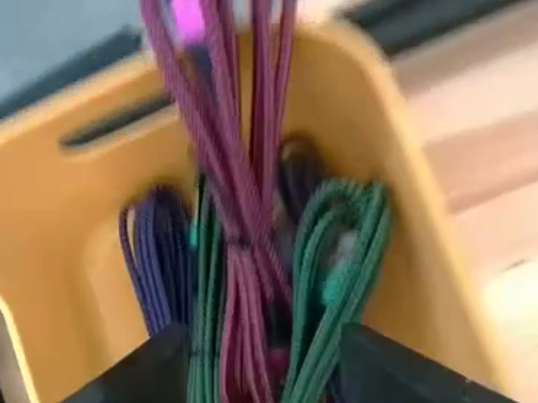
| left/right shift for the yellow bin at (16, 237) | left 8.8 centimeters |
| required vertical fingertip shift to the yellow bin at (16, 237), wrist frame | up 0.6 centimeters |
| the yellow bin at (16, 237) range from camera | 17.3 centimeters |
